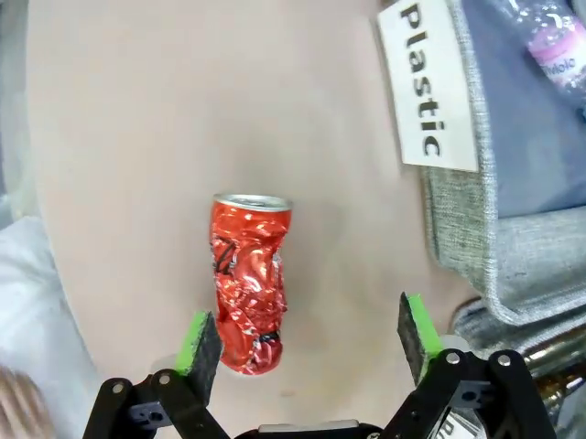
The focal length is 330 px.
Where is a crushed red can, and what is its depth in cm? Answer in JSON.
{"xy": [249, 224], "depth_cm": 18.8}
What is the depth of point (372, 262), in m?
0.243
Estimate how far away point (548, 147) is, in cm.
21.6
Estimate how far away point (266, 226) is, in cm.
18.9
